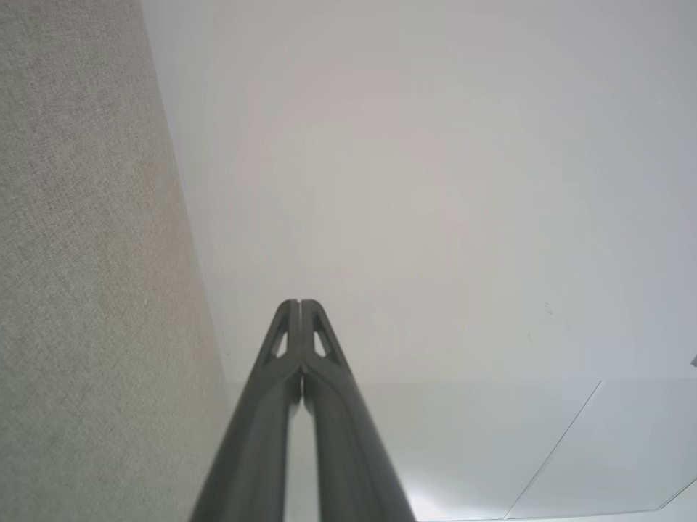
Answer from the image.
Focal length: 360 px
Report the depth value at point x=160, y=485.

About 28 cm.

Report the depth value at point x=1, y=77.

About 13 cm.

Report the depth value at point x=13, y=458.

About 13 cm.

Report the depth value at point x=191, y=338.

About 35 cm.

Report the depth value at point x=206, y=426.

About 40 cm.

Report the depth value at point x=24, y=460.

About 14 cm.

